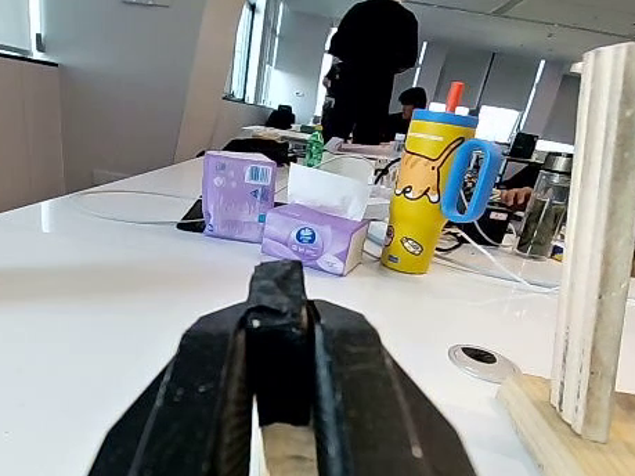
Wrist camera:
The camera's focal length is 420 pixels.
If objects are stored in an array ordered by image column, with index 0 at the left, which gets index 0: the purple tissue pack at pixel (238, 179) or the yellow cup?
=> The purple tissue pack
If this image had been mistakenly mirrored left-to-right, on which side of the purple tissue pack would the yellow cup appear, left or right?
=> Left
